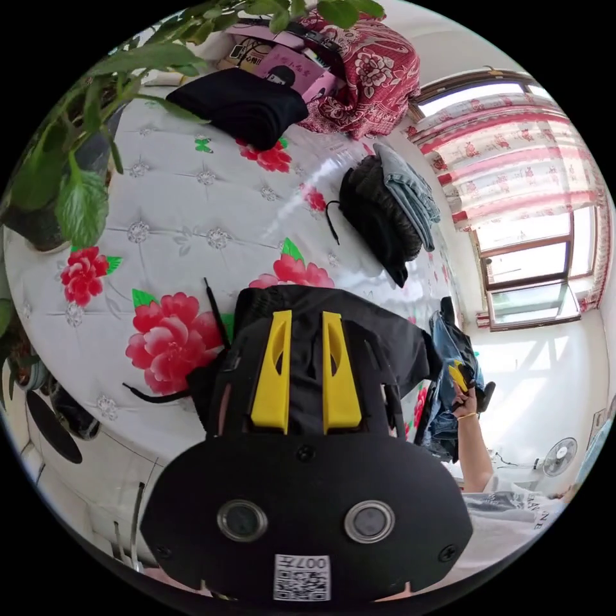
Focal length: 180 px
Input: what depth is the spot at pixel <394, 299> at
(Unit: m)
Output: Around 0.615 metres.
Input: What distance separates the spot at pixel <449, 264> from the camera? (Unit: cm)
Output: Around 183.0 centimetres.
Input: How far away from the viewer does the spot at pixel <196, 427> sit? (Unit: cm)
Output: Around 19.7 centimetres.
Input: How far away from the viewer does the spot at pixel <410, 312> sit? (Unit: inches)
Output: Around 28.4 inches.
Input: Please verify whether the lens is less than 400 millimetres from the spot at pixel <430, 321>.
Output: Nope.
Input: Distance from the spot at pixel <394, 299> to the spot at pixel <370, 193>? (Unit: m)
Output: Around 0.371 metres.
